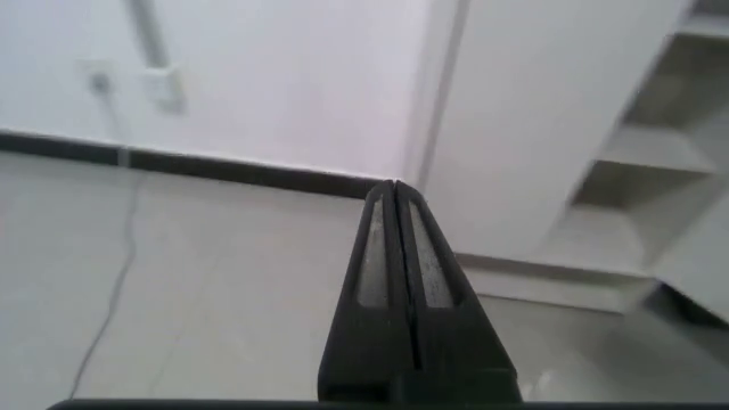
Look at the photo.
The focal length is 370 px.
closer one? the spot at column 141, row 247 / the spot at column 661, row 158 the spot at column 661, row 158
Estimate how far from the lens the spot at column 396, row 147 is. 27.7 in
Farther one, the spot at column 472, row 121 or the spot at column 519, row 302? the spot at column 519, row 302
Say the depth of the spot at column 646, row 333. 25.6 in
Tell me the distance from the viewpoint to the spot at column 574, row 346. 24.7 in
I'm wondering how far the spot at column 519, row 302 is from the spot at column 396, row 147. 14.3 in
